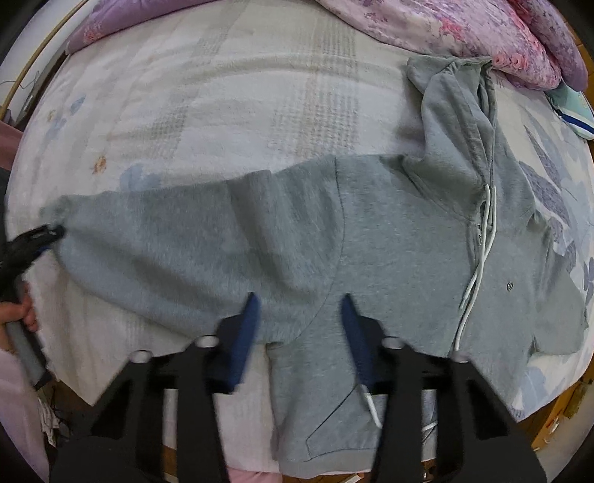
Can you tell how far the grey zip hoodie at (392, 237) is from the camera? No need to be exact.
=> About 23 cm
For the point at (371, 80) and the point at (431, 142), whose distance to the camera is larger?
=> The point at (371, 80)
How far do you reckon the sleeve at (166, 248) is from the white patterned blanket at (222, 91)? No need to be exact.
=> About 22 cm
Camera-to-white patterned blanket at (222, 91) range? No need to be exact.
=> About 26 cm
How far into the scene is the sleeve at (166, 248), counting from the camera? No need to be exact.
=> About 23 cm
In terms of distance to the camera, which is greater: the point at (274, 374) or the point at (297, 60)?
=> The point at (297, 60)
